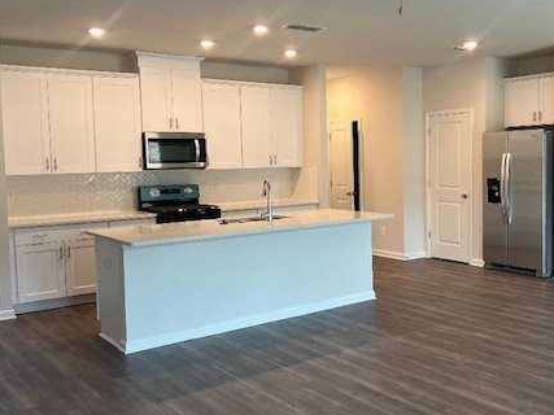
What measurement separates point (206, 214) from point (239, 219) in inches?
42.6

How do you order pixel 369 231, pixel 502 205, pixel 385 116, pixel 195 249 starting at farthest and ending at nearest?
pixel 385 116 → pixel 502 205 → pixel 369 231 → pixel 195 249

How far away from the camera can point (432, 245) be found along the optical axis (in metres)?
7.95

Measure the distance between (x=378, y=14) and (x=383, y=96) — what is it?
10.7 ft

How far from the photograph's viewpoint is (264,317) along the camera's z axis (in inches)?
201

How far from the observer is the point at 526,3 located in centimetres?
441

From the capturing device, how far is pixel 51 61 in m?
6.26

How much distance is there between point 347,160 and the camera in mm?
8657

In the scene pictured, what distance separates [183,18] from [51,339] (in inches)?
111

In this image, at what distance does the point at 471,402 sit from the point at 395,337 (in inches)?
49.7

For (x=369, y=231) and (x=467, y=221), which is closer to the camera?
(x=369, y=231)

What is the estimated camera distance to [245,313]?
198 inches

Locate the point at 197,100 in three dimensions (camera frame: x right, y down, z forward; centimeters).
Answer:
(-90, -123, 678)

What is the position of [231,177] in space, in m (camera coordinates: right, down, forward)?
(-0.57, -0.39, 7.47)

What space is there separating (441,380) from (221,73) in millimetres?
4923

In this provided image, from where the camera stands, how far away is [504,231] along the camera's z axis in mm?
6827

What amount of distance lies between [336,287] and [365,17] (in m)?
2.48

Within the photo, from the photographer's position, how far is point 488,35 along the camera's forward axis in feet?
18.4

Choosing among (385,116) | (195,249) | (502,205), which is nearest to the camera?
(195,249)

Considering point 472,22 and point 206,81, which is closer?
point 472,22

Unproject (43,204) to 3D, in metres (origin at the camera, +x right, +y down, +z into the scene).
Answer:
(-2.41, -0.04, 6.33)

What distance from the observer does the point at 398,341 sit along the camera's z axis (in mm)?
4427
